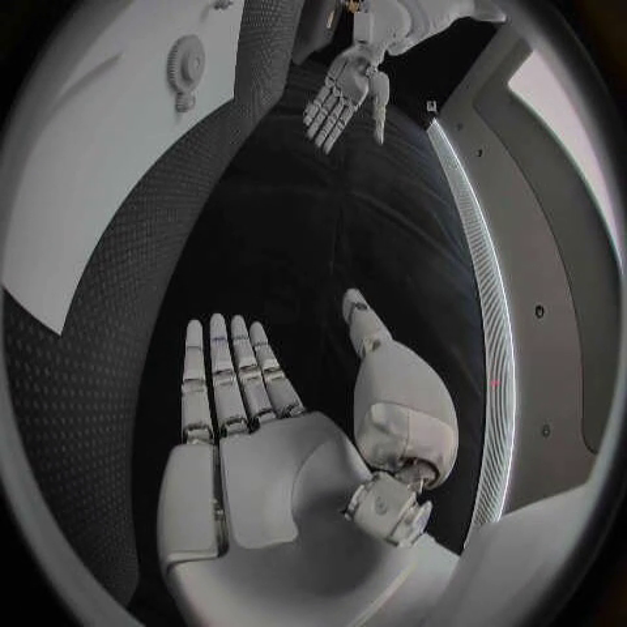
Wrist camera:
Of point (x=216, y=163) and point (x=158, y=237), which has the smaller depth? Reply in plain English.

Should be point (x=158, y=237).

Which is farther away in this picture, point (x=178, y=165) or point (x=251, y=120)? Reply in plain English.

Point (x=251, y=120) is the more distant one.

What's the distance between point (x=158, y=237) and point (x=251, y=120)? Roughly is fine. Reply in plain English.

Estimated: 36 centimetres.

